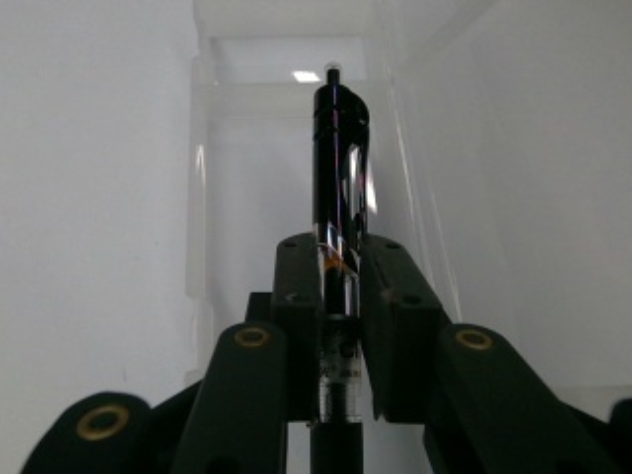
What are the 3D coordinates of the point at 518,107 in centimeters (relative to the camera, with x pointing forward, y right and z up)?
(17.9, 8.3, 5.3)

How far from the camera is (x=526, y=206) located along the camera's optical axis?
0.539ft

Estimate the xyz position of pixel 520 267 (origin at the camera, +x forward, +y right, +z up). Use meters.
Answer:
(0.156, 0.072, -0.011)

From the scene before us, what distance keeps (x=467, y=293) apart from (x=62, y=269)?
0.457ft

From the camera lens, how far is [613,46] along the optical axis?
0.20 m

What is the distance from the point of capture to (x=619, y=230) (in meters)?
0.17

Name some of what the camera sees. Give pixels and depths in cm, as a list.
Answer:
- black pen (336, 168): 10.0 cm

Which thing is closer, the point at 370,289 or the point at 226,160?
the point at 370,289

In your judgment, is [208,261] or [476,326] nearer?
[476,326]

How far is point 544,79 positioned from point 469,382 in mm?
168

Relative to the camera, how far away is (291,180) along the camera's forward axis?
6.27 inches

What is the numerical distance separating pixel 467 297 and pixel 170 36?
0.16 m

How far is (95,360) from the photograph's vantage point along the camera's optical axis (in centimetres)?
13.3

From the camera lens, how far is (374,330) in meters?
0.08

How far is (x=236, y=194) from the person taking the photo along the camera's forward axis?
15.6cm

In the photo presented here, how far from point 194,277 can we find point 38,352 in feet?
0.18

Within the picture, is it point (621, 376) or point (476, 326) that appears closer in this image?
point (476, 326)

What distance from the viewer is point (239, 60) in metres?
0.18
